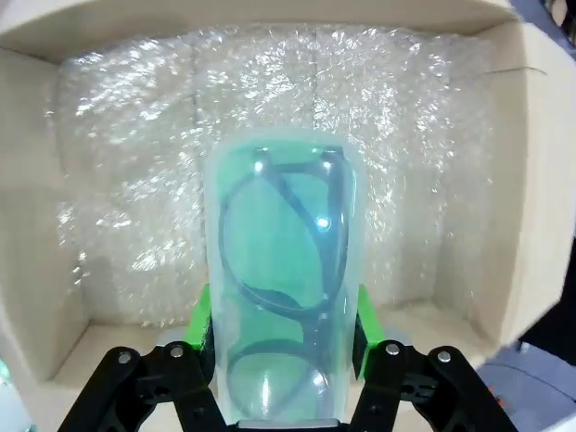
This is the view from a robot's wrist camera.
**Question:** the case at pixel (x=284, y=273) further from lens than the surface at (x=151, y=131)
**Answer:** No.

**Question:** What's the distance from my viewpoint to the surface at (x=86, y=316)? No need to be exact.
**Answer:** 27 centimetres.

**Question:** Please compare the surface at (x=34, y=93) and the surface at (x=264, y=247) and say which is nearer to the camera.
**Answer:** The surface at (x=264, y=247).

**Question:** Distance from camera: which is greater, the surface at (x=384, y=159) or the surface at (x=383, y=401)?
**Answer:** The surface at (x=384, y=159).

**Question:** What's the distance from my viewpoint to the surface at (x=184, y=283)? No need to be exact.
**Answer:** 27 centimetres.

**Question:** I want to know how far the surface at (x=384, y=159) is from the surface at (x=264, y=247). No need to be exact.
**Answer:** 18 centimetres.

